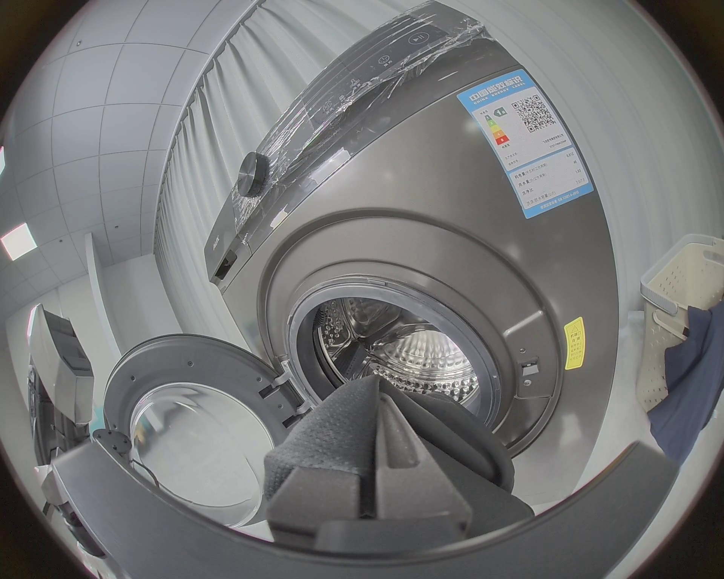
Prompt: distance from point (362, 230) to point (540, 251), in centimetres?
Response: Looks like 15.9 centimetres.

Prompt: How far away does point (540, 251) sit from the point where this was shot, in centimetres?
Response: 11.7 centimetres or so.

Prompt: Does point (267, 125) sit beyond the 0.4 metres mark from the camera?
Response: yes

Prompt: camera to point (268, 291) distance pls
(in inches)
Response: 11.9 inches, roughly.

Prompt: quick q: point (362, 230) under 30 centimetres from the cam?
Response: yes

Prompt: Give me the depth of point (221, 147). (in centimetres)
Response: 94.3 centimetres or so.

